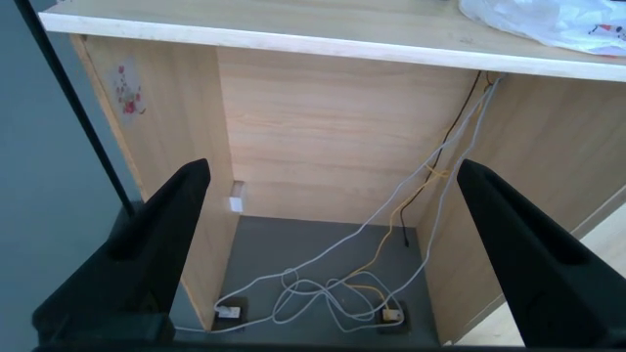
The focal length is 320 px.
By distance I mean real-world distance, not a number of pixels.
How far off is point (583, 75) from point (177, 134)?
0.61 metres

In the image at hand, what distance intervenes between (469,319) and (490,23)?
32.50 inches

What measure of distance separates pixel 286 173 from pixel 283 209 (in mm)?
208

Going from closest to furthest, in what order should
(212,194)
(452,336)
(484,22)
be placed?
(484,22) → (212,194) → (452,336)

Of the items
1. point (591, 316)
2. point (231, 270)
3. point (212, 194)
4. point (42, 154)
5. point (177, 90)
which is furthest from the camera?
point (42, 154)

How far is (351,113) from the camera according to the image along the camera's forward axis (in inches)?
38.06

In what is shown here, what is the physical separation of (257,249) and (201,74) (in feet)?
2.33

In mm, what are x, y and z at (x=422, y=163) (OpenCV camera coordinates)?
(361, -73, 1105)

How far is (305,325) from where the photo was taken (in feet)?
3.58

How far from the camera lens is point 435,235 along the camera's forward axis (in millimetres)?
1149

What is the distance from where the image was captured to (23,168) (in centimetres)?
129.7

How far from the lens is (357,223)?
1354 mm

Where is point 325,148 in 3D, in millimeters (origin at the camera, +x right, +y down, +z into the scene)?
(31, -121, 1063)

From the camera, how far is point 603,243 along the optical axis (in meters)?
0.59

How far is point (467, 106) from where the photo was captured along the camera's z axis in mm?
927

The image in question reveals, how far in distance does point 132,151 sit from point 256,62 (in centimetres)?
48.7

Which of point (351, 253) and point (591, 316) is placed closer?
point (591, 316)

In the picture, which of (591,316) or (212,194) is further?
(212,194)

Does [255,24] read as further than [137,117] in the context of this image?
No

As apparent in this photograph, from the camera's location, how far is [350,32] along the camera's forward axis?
322 millimetres

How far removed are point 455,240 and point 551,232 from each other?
1.01 meters

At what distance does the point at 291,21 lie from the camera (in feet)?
1.10

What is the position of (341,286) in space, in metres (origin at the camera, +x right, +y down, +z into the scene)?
(0.094, 0.364, 1.178)
